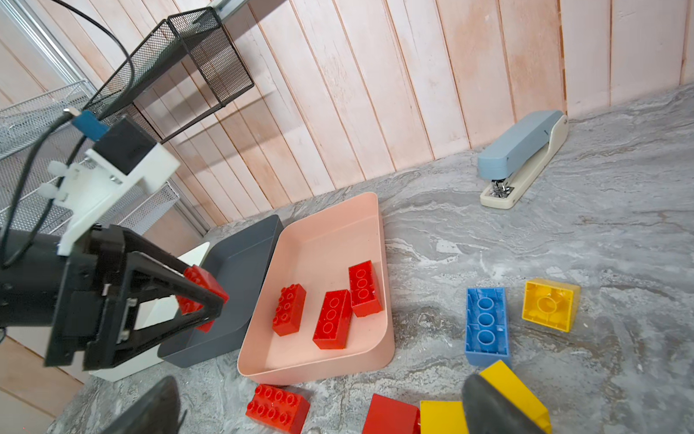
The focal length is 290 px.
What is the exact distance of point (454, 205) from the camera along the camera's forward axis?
1.404ft

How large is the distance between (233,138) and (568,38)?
63.8 centimetres

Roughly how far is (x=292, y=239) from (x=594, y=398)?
0.416 meters

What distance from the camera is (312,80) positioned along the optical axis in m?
0.563

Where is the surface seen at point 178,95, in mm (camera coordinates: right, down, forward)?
(-399, -267, 651)

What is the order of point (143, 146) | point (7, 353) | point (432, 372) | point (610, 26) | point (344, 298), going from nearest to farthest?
point (143, 146)
point (432, 372)
point (344, 298)
point (610, 26)
point (7, 353)

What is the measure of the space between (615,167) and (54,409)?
1.014 m

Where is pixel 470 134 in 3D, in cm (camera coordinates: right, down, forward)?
(21.7, -13.8, 54.6)

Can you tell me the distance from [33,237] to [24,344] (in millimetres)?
614

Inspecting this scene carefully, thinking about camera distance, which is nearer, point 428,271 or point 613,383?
point 613,383

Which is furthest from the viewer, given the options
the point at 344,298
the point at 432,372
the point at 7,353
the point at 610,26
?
the point at 7,353

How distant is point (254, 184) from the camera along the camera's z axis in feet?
2.450

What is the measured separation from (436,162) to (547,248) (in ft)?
0.840

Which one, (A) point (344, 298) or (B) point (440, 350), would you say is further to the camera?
(A) point (344, 298)

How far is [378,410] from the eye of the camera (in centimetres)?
23.2

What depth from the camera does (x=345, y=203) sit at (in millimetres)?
492

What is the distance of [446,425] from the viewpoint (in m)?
0.207

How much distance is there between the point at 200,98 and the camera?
641 mm

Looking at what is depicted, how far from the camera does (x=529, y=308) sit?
26.2 cm

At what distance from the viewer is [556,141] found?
1.341 ft

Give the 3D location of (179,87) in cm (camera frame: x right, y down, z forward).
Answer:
(-38.7, -27.9, 63.8)

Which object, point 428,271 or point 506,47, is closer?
point 428,271

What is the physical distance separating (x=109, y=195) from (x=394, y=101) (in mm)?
479
